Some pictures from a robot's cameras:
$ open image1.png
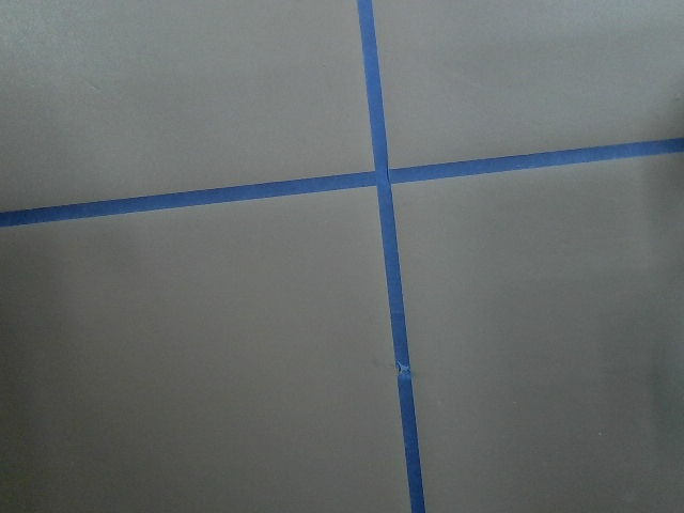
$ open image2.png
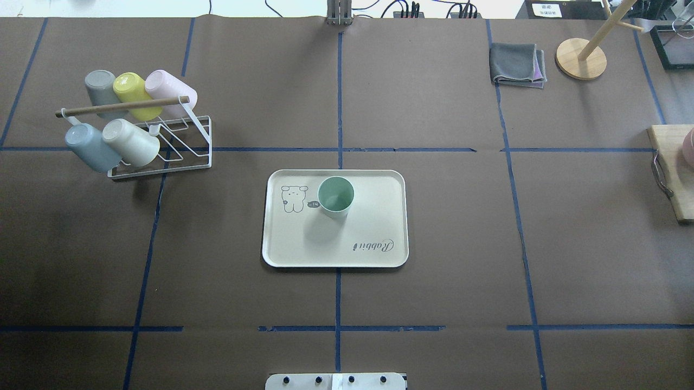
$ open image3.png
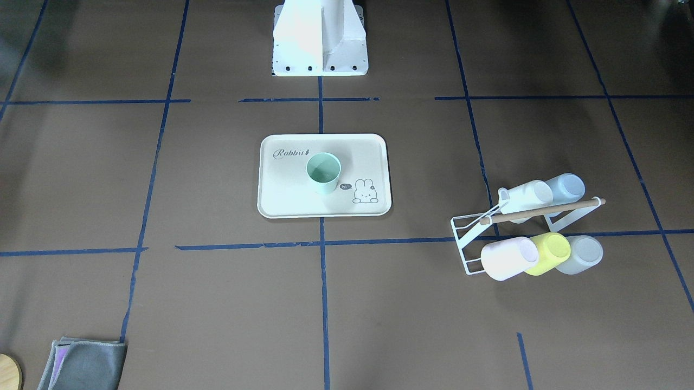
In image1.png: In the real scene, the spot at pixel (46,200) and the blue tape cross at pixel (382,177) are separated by 23.0 cm, point to point.
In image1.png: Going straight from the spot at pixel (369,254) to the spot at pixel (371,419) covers 11.6 cm.
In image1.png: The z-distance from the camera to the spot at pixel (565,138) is 34.0 cm.
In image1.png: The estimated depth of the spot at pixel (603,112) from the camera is 33.9 cm.
